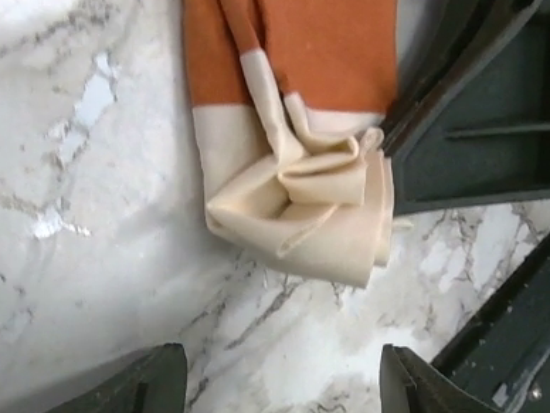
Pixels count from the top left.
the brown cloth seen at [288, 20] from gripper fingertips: 9.4 centimetres
